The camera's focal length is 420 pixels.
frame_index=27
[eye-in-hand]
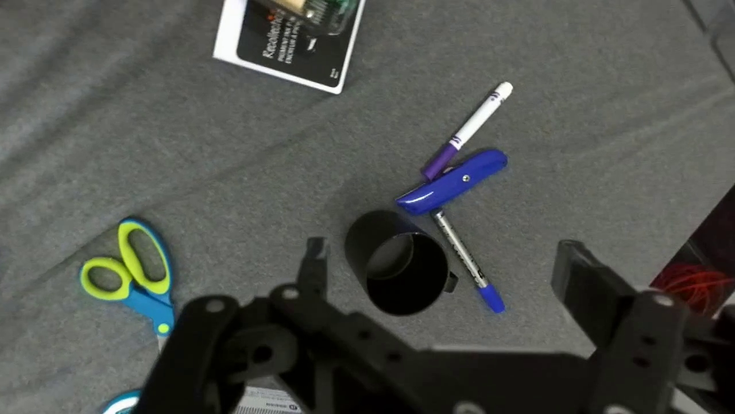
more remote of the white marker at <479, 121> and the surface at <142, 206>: the white marker at <479, 121>
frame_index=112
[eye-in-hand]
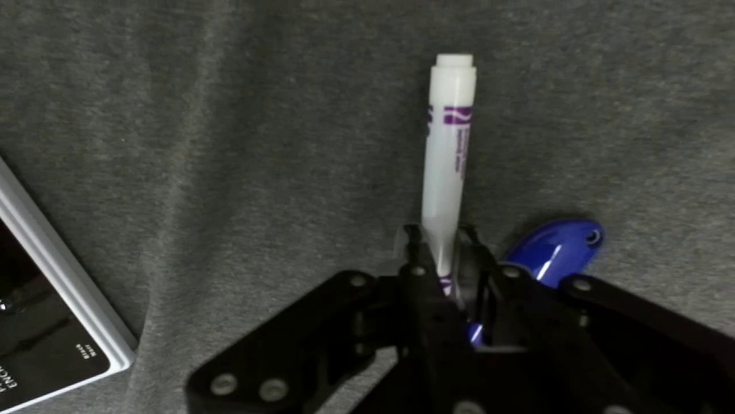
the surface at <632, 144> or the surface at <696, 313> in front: the surface at <632, 144>
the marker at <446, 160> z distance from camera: 153 millimeters
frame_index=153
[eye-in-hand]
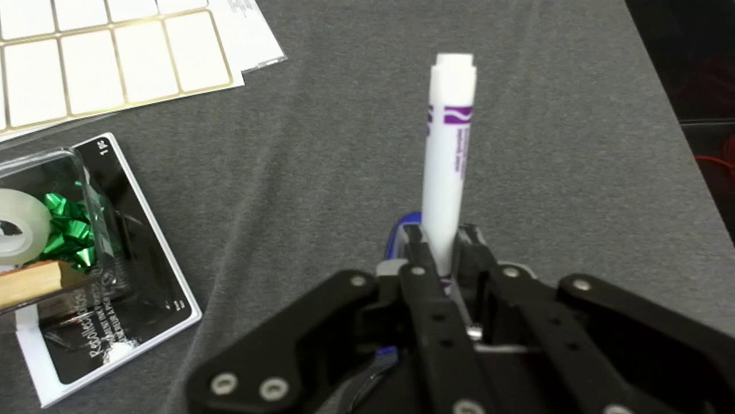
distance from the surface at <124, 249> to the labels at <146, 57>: 211 millimeters
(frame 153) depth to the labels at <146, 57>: 431 millimeters
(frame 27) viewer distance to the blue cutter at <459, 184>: 480 millimeters
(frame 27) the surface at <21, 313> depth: 404 millimeters
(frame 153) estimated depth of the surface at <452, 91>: 145 millimeters
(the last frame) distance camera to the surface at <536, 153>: 450 millimeters
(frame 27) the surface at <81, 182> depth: 392 millimeters
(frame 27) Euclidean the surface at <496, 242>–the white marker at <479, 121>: 158 millimeters
